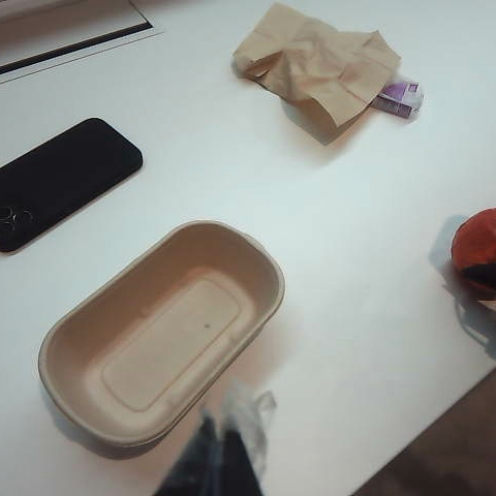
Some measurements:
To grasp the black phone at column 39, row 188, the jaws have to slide left.
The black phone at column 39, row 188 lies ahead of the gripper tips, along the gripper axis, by 13.9 inches.
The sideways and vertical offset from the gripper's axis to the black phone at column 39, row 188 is 8.1 inches to the left and 3.4 inches down.
